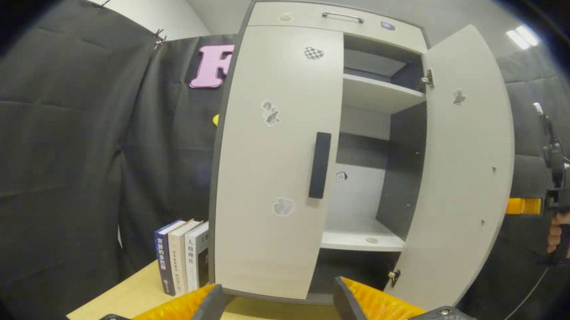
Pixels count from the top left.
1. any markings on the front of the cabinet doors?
Yes, there are a few small stickers scattered on them.
2. What's the camera's distance to point 322,61? I need it in centimeters. No need to be exact. Tell me briefly.
About 46 cm.
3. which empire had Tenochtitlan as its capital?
Tenochtitlan was the capital of the Aztec Empire.
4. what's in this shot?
A gripper's orange-tipped jaws face a pale cabinet on a wooden surface, with a few books beside it and dark drapes behind.
5. Which would the camera see as farther away: point 110,204 or point 245,147? Tell me briefly.
point 110,204
6. If I'm looking through this camera, how far away is the shelves @ 376,94? I need it in centimeters. No need to be exact. Tell me briefly.
Approximately 54 cm.
7. Point 206,255 is how far from the camera? I need it in centimeters. No need to be exact. Answer in a sentence.
I'd estimate 60 cm.
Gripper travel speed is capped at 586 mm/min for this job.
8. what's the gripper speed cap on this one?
586 mm/min
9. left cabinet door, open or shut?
shut
